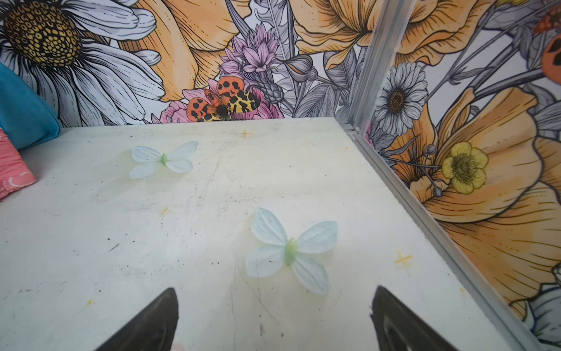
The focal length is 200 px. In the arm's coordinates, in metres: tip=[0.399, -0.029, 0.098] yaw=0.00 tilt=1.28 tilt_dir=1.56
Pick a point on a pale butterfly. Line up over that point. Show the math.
Pale butterfly: at (285, 251)
Going straight down, the gripper lands at: (269, 342)
Offset right in the image ~ 0.017 m
Offset up in the image ~ 0.076 m
Image right, in the arm's axes = (cos(yaw), sin(yaw)) = (cos(0.00), sin(0.00)) = (1.000, 0.000)
Image up, in the arm's axes = (-sin(yaw), cos(yaw)) = (0.000, 1.000)
Move = offset right * image right + offset up * image up = 0.017 * (1.000, 0.000) + 0.076 * (0.000, 1.000) = (0.017, 0.076) m
New position = tip + move = (0.399, -0.029) + (0.017, 0.076) = (0.416, 0.047) m
Length of the move = sqrt(0.017**2 + 0.076**2) = 0.078 m
Already lined up (within 0.02 m)? 0.078 >= 0.02, so no
